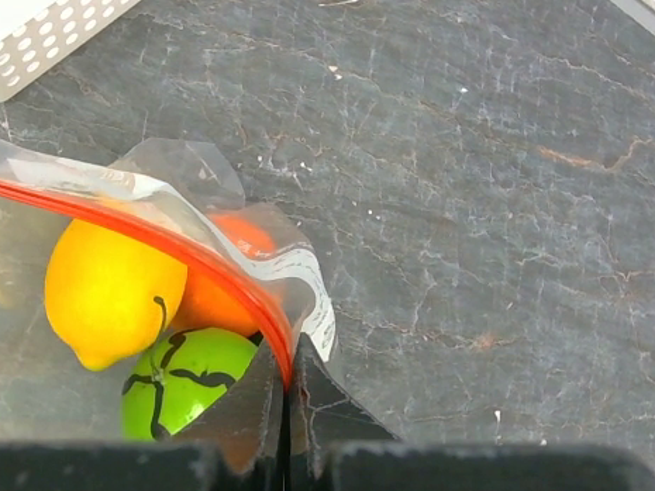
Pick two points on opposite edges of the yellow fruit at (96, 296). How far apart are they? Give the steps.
Real size ≈ 5.9 cm
Edge pixels: (47, 272), (162, 329)
Apparent size = √((162 − 47)² + (329 − 272)²) = 128 px
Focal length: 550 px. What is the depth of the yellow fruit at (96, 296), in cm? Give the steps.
Depth = focal length × real size ÷ apparent size = 550 × 5.9 ÷ 128 = 25.4 cm
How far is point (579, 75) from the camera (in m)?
0.469
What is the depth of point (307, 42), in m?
0.404
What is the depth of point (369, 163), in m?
0.410
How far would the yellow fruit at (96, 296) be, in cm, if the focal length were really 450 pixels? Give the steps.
Depth = focal length × real size ÷ apparent size = 450 × 5.9 ÷ 128 = 20.7 cm
